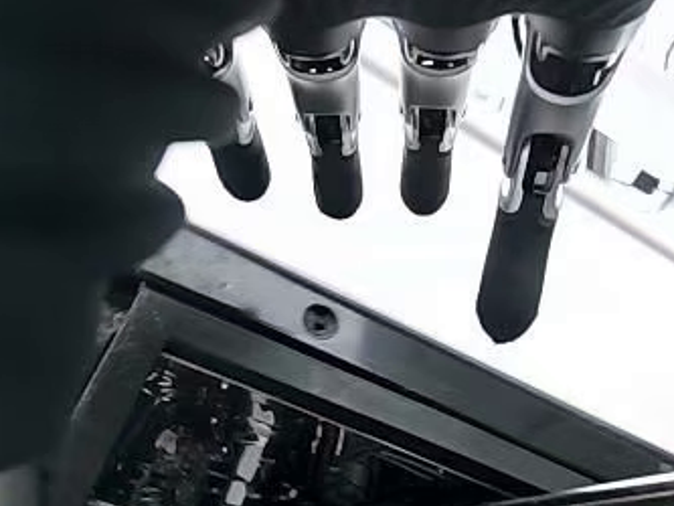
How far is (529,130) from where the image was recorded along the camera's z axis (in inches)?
4.89

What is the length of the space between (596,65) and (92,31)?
7.8cm

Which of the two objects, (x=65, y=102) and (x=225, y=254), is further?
(x=225, y=254)

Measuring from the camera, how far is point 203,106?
2.63 inches

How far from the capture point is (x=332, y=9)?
3.34 inches

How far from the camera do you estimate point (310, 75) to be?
129mm

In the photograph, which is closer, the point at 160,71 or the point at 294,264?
the point at 160,71

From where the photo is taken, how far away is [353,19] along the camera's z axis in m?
0.088

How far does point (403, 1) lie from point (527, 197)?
0.207ft

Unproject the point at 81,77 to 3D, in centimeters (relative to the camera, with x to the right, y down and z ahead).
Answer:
(-2.0, -1.4, 5.3)

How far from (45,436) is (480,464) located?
7.34 inches

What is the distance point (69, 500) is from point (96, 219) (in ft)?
0.444

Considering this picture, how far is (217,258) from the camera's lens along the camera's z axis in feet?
0.703

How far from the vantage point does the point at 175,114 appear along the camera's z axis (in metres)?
0.063

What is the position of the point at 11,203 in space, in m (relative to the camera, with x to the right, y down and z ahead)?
(-0.026, -0.004, 0.054)

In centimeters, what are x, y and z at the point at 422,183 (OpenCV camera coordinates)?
(2.4, -1.9, 17.6)

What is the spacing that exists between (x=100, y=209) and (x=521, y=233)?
0.325 ft

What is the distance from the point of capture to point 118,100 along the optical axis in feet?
0.184

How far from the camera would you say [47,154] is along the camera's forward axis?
5.4 centimetres

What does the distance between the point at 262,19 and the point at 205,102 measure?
0.40 inches
